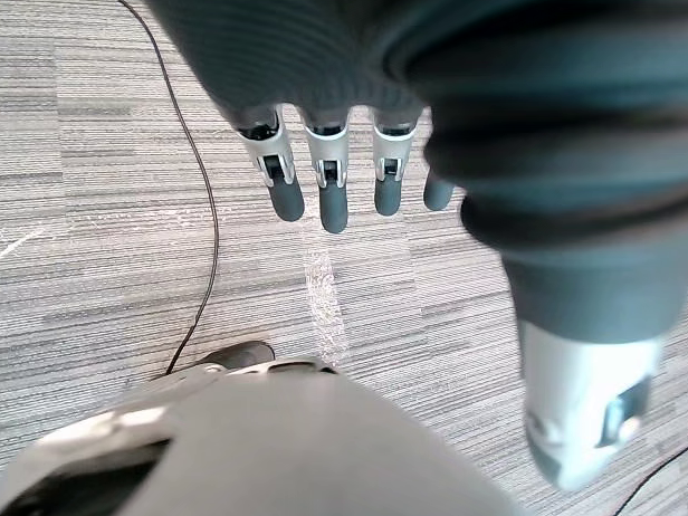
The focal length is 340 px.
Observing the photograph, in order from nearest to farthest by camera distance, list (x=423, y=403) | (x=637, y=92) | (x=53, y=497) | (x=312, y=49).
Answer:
1. (x=637, y=92)
2. (x=312, y=49)
3. (x=53, y=497)
4. (x=423, y=403)

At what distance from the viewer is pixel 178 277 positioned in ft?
1.646

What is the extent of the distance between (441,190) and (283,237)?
0.436 meters

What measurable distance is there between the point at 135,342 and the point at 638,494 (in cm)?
115.2

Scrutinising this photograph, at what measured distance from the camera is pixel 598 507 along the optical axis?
71.3 cm

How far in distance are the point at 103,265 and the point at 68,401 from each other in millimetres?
180

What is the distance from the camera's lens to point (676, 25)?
1.49 inches

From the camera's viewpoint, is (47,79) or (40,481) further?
(47,79)

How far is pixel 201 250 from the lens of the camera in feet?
1.696

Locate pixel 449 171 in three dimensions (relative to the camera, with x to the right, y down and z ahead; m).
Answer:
(0.020, -0.016, 0.063)

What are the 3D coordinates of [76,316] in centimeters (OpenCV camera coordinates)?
(-35.4, 7.8, 45.9)

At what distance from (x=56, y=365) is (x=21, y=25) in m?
0.472

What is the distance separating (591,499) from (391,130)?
984 millimetres

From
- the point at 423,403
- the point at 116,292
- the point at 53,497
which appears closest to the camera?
the point at 53,497

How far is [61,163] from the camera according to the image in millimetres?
479

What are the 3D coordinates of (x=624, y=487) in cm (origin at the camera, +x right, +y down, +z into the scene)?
(66.7, 54.5, 75.4)

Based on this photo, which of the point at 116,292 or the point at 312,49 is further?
the point at 116,292

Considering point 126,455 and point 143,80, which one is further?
point 143,80

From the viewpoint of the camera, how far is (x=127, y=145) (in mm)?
507

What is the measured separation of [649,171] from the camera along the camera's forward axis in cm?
4.7

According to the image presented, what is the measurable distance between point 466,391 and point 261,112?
671 millimetres

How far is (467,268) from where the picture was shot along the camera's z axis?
2.213 ft

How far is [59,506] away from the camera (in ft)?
0.541
